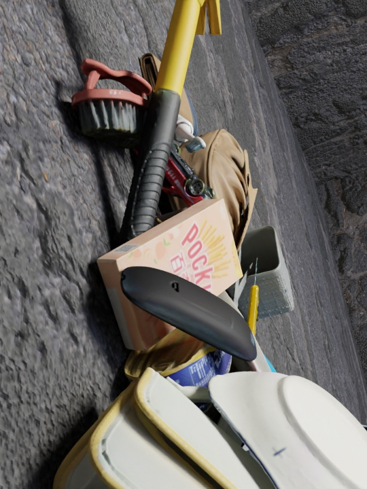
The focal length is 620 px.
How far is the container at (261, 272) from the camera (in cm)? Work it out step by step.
Edges: (252, 229), (268, 316)
Physical span across the line of sight ≈ 13.3 cm
Apparent span = √((268 - 252)² + (316 - 229)²) = 88 px
Distance from the camera = focal length · physical span / apparent span = 620 · 13.3 / 88 = 93.7 cm
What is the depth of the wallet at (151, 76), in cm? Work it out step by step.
Edges: (139, 58), (198, 125)
Physical span across the line of sight ≈ 12.5 cm
Apparent span = √((198 - 139)² + (125 - 58)²) = 89 px
Distance from the camera = focal length · physical span / apparent span = 620 · 12.5 / 89 = 87.1 cm
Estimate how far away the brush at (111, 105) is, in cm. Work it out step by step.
Edges: (71, 97), (144, 117)
Physical span across the line of sight ≈ 7.4 cm
Apparent span = √((144 - 71)² + (117 - 97)²) = 76 px
Distance from the camera = focal length · physical span / apparent span = 620 · 7.4 / 76 = 60.4 cm
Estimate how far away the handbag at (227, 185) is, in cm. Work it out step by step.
Edges: (182, 146), (241, 244)
Physical span across the line of sight ≈ 15.0 cm
Apparent span = √((241 - 182)² + (244 - 146)²) = 114 px
Distance from the camera = focal length · physical span / apparent span = 620 · 15.0 / 114 = 81.6 cm
